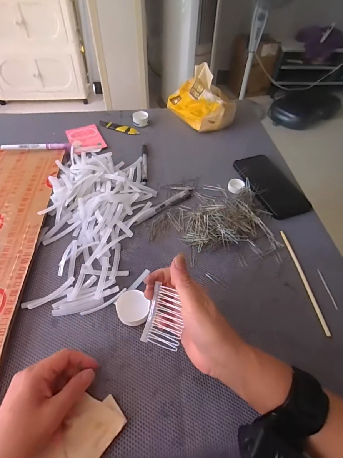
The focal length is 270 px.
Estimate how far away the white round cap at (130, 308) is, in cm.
35.7
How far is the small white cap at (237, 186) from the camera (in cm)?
51.9
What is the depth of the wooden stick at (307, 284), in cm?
40.3
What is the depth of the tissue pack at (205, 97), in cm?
64.1
